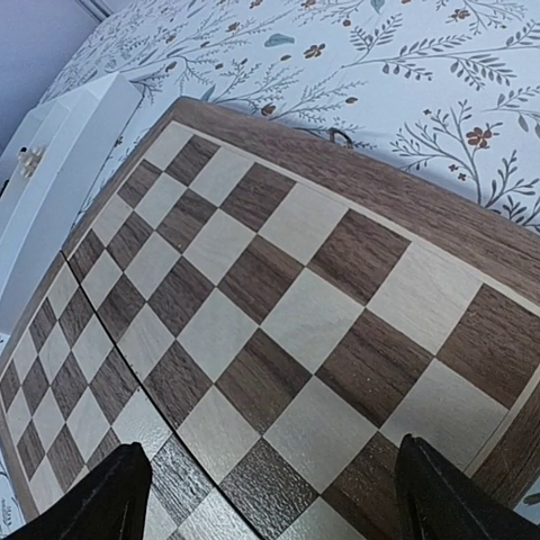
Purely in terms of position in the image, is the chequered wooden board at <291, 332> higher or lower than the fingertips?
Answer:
higher
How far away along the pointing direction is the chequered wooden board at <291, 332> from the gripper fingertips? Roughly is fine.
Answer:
about 2 in
